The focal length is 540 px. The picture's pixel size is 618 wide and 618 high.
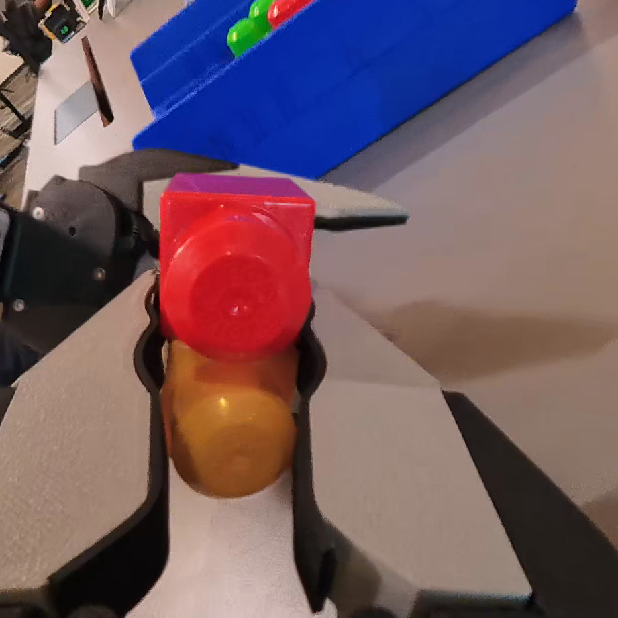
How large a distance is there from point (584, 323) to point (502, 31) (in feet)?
0.72

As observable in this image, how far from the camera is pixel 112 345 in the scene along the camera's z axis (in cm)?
9.9

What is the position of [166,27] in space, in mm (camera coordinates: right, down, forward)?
(-131, -247, 475)

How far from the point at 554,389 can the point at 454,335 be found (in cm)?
4.8

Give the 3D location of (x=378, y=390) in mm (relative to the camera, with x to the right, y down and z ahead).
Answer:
(11, 15, 95)

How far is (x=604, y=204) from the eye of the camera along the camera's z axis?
26.3 centimetres

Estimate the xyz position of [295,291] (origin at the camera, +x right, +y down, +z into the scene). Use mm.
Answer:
(-3, -3, 97)

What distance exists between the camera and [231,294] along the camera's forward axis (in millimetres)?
93

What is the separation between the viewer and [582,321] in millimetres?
231

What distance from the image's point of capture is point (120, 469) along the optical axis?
74mm

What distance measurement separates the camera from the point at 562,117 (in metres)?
0.31

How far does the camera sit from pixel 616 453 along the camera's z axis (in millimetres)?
194

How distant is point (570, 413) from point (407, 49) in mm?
241

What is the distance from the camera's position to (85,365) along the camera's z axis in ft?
0.31

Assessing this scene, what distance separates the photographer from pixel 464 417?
0.09 meters
